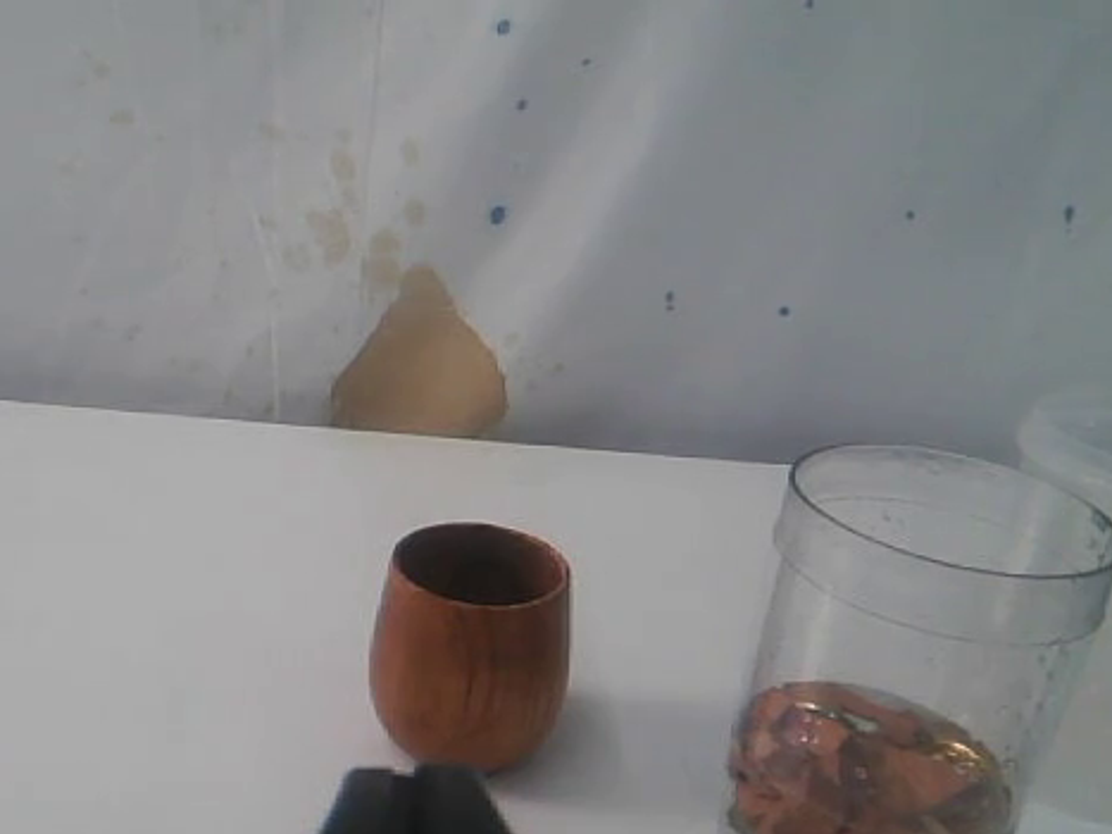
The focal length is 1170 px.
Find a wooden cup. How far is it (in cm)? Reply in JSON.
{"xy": [472, 630], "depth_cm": 39.7}
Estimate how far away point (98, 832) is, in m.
0.391
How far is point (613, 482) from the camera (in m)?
0.710
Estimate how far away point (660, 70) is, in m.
0.675
